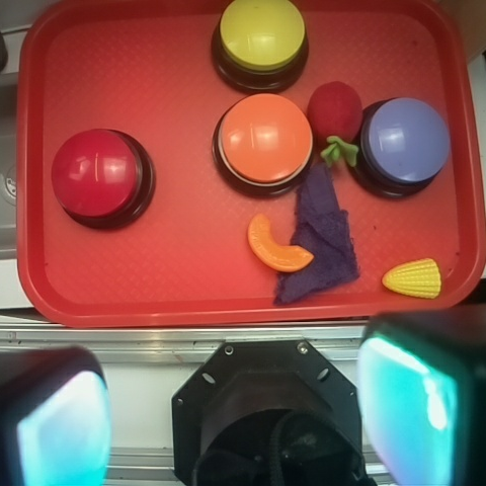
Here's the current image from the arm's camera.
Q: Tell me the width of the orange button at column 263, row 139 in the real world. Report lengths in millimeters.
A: Roughly 76 mm
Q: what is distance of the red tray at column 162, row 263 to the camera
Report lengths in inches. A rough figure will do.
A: Roughly 12 in
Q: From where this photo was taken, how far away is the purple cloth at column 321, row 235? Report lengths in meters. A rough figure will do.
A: Roughly 0.27 m
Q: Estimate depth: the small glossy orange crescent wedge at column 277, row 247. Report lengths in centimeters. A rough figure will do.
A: Roughly 28 cm
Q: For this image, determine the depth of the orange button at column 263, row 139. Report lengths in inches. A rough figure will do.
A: Roughly 10 in
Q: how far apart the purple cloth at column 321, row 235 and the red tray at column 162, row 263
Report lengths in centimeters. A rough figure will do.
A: Roughly 14 cm
